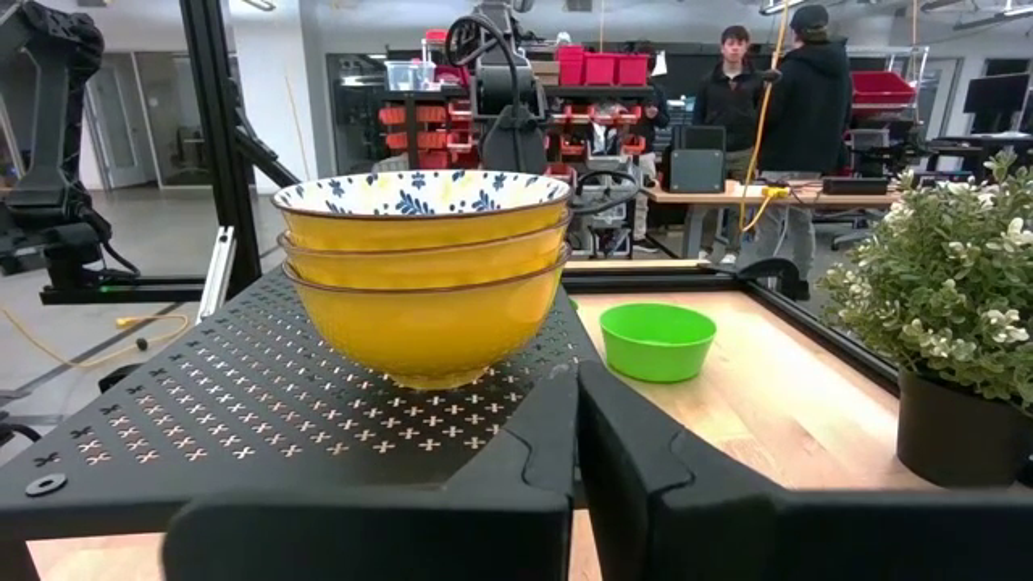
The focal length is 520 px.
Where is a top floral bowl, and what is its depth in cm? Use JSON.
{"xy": [346, 215], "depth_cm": 17.1}
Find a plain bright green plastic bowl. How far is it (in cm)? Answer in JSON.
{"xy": [657, 362], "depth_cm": 52.3}
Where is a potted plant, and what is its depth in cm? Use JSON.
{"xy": [930, 292], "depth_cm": 32.4}
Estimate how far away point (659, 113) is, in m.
2.969
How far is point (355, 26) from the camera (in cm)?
442.7
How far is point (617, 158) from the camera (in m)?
3.009
